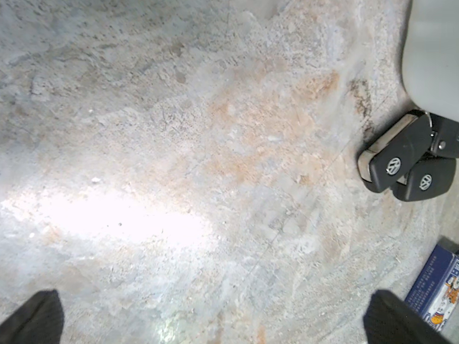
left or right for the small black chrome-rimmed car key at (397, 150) right
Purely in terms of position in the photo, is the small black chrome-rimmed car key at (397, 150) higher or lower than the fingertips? higher
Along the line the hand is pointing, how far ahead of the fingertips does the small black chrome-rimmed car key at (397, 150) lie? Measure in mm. 125 mm
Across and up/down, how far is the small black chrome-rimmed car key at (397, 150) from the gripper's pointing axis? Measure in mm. right by 130 mm and down by 24 mm
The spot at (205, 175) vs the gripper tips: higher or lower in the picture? higher
